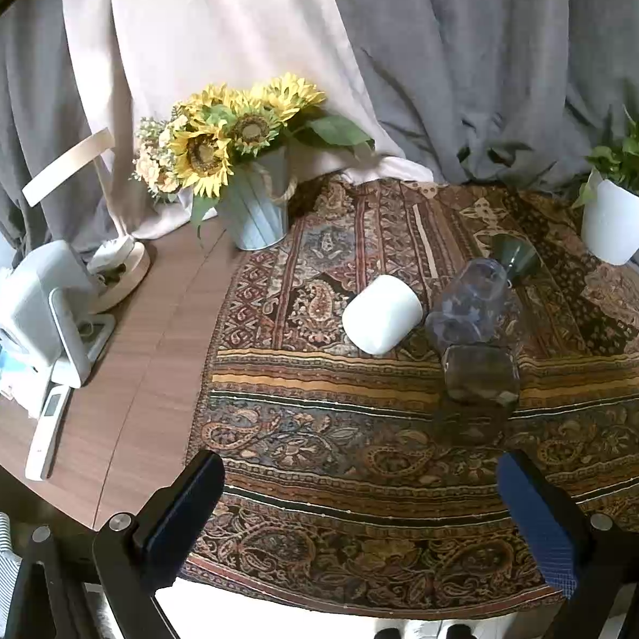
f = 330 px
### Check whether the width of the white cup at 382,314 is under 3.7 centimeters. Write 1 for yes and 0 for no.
0

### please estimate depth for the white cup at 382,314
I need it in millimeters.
About 327 millimeters.

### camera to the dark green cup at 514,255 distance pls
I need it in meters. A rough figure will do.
About 0.38 meters.

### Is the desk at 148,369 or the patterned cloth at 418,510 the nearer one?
The patterned cloth.

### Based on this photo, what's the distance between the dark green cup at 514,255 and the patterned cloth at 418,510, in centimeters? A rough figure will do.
About 33 centimeters.

